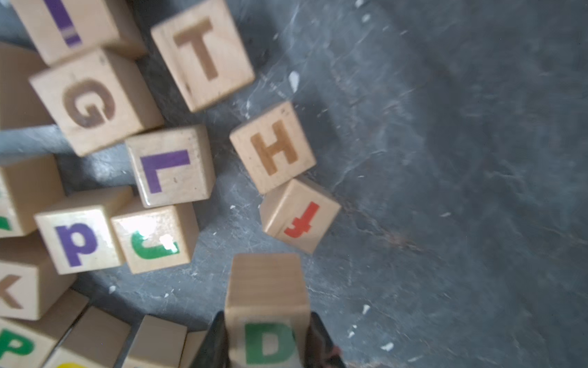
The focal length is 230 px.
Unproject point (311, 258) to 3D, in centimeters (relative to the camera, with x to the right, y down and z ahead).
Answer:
(1.1, 4.8, 15.9)

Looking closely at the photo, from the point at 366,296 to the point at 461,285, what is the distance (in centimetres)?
7.9

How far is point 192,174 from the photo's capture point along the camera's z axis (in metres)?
0.098

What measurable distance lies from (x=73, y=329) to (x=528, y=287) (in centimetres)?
33.2

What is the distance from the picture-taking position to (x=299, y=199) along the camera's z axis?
0.374ft

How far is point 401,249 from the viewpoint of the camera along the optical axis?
173 mm

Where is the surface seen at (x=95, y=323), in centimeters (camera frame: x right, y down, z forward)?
(-12.0, 7.9, 12.7)

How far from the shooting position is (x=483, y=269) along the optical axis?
0.640ft

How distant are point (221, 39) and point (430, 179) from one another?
0.145m

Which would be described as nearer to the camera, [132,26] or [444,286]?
[132,26]

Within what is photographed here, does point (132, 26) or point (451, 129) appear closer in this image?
point (132, 26)

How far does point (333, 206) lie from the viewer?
0.392 ft

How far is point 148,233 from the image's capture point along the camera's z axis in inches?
3.98

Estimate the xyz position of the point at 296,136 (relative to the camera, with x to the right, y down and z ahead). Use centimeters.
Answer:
(0.0, -2.0, 10.4)

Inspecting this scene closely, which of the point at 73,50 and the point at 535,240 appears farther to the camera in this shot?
the point at 535,240

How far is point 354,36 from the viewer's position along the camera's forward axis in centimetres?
12.5

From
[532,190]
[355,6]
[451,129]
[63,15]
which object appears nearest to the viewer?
[63,15]

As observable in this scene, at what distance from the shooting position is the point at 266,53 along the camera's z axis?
4.64 inches

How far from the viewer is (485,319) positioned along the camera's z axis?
0.214 meters

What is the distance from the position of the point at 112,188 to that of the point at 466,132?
0.687 feet

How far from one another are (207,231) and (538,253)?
253 mm

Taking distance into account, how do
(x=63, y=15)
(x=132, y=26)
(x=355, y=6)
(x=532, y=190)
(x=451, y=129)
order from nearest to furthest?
(x=63, y=15)
(x=132, y=26)
(x=355, y=6)
(x=451, y=129)
(x=532, y=190)

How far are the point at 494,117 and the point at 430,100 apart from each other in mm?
46
